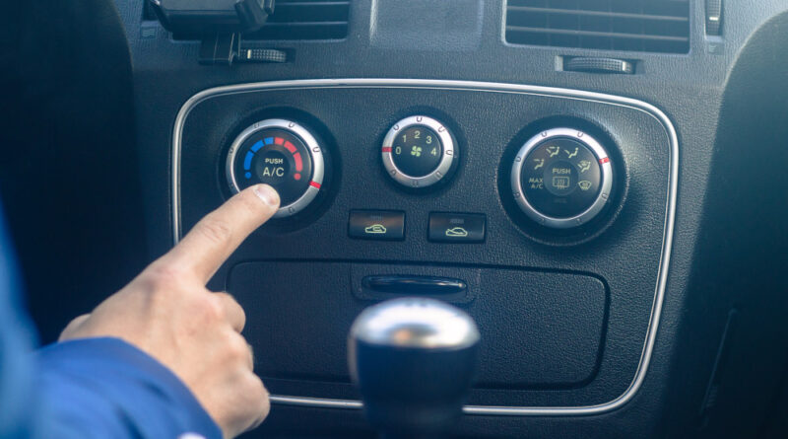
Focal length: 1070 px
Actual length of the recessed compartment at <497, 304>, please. 17.2 cm
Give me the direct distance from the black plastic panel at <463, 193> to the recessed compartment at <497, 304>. 5.6 cm
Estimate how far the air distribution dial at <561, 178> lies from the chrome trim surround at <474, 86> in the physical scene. 6.0 cm
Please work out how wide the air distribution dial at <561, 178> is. 4.7 cm
